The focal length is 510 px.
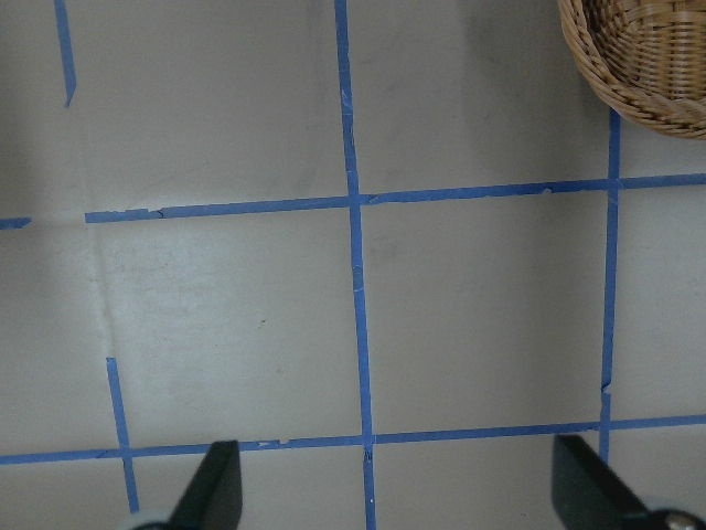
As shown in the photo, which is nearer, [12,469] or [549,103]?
[549,103]

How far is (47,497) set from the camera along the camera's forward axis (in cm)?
52.4

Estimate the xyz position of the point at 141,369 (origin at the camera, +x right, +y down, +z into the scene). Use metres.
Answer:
(-0.207, 0.101, 0.498)

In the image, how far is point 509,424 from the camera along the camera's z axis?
50.7cm

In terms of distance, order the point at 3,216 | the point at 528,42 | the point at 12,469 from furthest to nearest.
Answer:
the point at 12,469
the point at 3,216
the point at 528,42

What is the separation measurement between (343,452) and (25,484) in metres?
0.328

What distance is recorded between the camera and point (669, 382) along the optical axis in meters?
0.498

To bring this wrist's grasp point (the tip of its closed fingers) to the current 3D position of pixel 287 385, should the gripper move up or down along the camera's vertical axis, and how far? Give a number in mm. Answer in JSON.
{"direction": "down", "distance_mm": 60}

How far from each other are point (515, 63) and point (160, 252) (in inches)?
14.20

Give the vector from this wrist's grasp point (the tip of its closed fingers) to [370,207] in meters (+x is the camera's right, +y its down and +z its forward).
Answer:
(0.002, -0.111, 0.308)

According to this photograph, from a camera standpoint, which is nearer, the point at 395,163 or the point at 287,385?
the point at 395,163

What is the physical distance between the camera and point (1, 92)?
453mm

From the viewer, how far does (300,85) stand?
45.0cm

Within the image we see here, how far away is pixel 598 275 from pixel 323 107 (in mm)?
296

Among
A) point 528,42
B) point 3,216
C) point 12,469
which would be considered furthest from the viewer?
point 12,469

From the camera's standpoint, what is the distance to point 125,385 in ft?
1.645

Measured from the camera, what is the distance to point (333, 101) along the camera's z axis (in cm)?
45.2

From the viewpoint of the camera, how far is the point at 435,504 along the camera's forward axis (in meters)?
0.523

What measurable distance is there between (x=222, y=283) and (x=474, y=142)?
26.4 cm

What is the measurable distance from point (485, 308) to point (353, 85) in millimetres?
237

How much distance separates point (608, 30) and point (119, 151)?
434 mm

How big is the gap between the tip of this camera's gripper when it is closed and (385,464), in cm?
38.3

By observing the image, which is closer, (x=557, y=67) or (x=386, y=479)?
(x=557, y=67)

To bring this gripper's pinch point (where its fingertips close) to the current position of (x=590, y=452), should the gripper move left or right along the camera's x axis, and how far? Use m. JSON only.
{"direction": "right", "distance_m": 0.049}

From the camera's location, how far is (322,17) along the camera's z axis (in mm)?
440

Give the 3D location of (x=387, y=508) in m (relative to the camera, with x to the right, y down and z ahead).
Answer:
(0.033, 0.249, 0.524)

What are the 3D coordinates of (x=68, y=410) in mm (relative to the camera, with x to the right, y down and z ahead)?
(-284, 144, 507)
